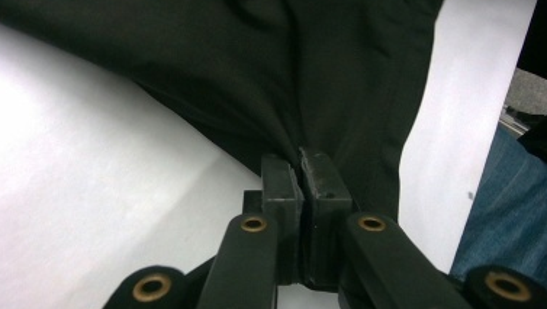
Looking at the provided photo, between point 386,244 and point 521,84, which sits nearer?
point 386,244

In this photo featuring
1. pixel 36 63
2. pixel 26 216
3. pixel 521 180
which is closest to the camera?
pixel 26 216

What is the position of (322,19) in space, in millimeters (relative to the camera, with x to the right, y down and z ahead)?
(27, -73, 170)

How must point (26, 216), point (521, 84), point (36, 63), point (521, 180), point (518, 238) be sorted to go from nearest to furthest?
point (26, 216), point (36, 63), point (518, 238), point (521, 180), point (521, 84)

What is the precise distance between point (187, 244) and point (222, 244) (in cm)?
5.4

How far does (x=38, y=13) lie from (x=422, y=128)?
6.85 inches

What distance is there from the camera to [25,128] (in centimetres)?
11.8

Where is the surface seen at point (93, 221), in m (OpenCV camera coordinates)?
(-0.063, 0.023, 0.109)

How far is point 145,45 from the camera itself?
11.5 cm

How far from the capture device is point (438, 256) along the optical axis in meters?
0.132

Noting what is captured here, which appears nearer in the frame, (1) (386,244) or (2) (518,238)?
(1) (386,244)

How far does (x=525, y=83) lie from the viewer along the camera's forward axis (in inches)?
50.29

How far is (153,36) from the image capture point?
0.388 feet

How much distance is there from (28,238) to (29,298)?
19 mm

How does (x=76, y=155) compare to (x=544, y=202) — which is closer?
(x=76, y=155)

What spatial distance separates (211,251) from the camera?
0.372ft

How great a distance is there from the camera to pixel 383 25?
0.178 meters

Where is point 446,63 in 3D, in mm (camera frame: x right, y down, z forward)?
(101, -54, 186)

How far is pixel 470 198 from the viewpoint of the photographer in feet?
0.486

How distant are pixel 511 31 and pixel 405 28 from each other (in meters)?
0.091

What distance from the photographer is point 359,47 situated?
0.550 feet

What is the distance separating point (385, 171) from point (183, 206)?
79 mm

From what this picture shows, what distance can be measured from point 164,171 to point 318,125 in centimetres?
6.4
